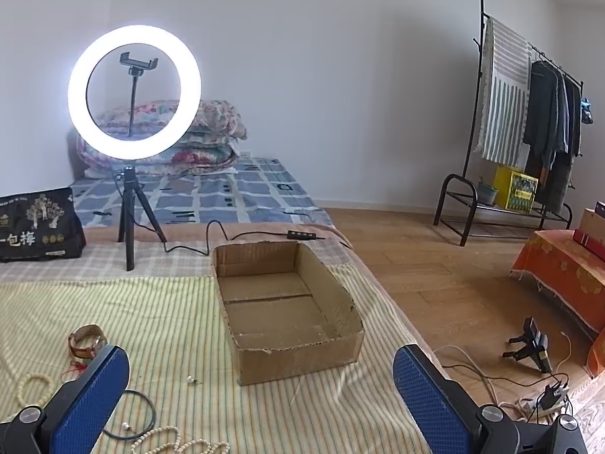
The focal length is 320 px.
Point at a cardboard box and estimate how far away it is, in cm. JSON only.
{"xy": [291, 320], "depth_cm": 46.8}
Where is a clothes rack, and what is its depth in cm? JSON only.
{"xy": [474, 207], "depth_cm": 151.5}
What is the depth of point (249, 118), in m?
1.691
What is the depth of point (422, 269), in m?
1.348
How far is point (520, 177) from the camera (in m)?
1.540
